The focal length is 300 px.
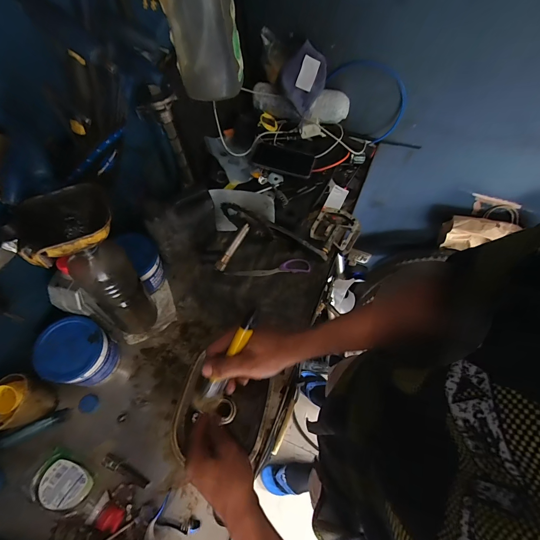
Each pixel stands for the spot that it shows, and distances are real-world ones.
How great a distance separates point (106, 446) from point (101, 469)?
3.2 cm

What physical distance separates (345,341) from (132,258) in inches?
15.73

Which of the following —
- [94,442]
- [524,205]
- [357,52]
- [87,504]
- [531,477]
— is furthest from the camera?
[524,205]

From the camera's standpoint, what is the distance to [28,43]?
313 millimetres

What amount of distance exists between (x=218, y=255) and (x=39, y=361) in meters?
0.362

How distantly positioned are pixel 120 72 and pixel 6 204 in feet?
0.736

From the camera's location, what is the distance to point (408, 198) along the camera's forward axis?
0.977 metres

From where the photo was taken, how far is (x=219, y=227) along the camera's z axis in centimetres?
71.6

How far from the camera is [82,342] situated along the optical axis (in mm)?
490

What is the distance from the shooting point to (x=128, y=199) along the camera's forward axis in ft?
2.021

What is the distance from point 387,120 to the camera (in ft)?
2.637

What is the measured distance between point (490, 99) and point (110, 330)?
0.988 m

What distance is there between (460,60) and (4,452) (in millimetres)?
1173

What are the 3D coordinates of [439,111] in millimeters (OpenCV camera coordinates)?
(434, -405, 761)

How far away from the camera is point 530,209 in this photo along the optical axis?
83.0 centimetres

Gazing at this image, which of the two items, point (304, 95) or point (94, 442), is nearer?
point (94, 442)

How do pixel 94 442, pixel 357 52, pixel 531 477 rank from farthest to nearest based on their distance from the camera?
pixel 357 52 → pixel 94 442 → pixel 531 477

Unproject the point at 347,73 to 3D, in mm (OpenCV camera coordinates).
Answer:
(191, -483, 732)

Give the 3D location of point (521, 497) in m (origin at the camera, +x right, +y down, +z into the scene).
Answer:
(0.161, 0.145, 0.190)

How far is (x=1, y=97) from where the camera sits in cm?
33.0

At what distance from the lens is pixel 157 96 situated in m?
0.513

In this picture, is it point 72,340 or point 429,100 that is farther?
point 429,100

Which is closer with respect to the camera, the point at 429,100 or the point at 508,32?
the point at 508,32
